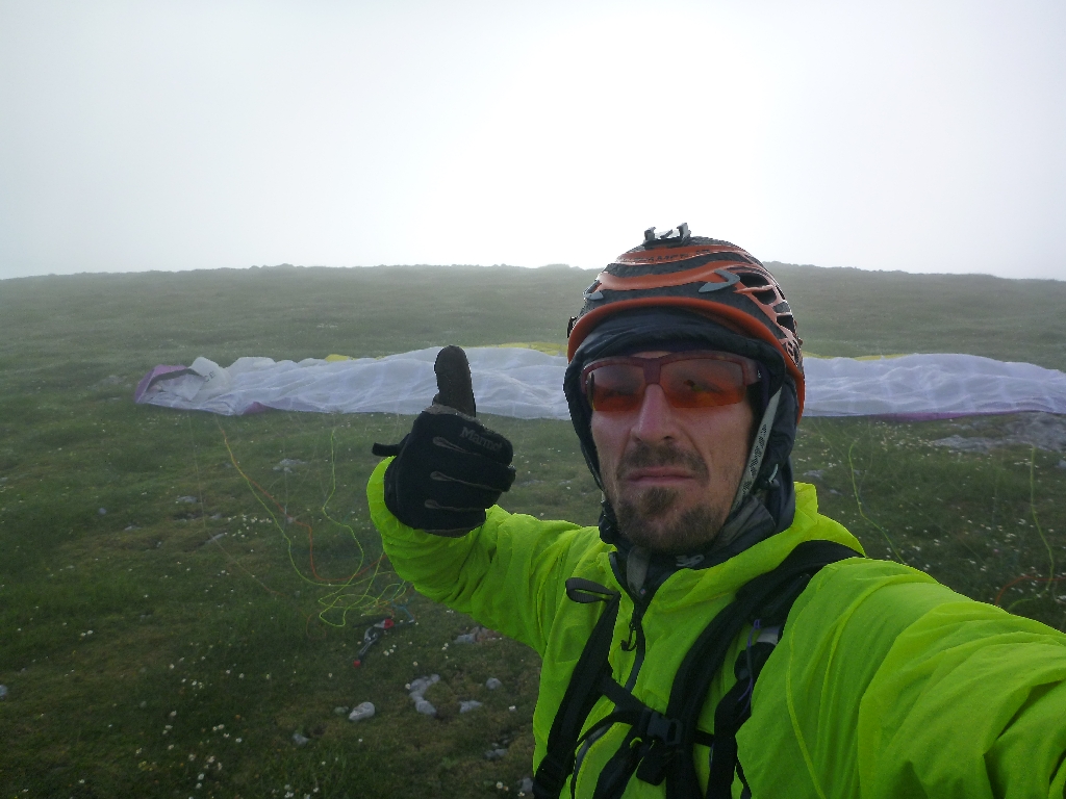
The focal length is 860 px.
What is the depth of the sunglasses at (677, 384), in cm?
69.0
